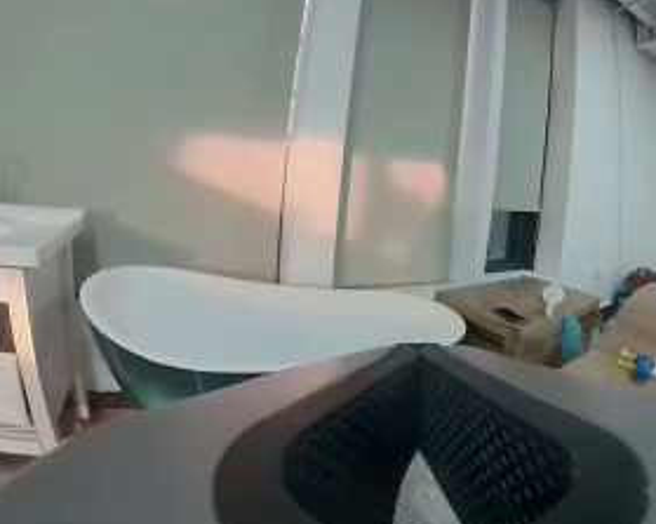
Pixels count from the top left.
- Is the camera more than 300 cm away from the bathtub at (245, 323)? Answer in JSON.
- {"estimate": false}
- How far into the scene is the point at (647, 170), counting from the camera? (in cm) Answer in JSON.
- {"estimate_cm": 246.0}
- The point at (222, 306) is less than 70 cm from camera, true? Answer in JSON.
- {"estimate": false}
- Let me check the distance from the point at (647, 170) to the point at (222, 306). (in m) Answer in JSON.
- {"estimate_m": 3.708}
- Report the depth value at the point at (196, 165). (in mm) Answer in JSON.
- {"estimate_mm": 1491}
